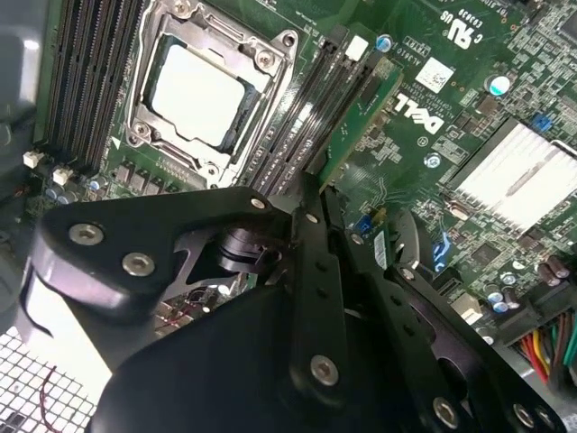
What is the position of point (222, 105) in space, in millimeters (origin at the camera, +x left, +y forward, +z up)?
(34, 185, 56)

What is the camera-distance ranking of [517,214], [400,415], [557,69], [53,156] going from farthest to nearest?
[53,156] → [517,214] → [557,69] → [400,415]

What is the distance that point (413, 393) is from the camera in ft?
0.22

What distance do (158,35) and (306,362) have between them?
0.567 ft

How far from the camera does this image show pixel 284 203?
14.4 cm

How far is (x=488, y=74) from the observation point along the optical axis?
160 mm

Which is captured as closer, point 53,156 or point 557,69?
point 557,69

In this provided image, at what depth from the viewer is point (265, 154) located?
19.9 centimetres

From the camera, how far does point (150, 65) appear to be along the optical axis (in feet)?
0.60

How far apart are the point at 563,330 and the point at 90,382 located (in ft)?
0.71

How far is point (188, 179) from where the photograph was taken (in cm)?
21.9

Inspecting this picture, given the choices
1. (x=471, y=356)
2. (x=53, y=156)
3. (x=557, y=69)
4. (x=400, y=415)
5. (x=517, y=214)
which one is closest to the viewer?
(x=400, y=415)

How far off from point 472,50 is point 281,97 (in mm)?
90

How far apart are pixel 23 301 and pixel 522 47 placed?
19.9 centimetres

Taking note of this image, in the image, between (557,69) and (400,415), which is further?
(557,69)

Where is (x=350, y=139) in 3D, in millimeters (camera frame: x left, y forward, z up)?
(-28, 159, 33)

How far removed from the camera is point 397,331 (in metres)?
0.08

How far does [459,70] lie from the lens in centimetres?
16.2

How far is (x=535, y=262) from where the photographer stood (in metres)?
0.20

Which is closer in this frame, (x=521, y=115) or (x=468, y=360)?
(x=468, y=360)

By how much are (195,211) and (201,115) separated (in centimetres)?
10.7

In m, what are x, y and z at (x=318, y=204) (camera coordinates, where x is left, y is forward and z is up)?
(-0.013, 0.147, 0.004)
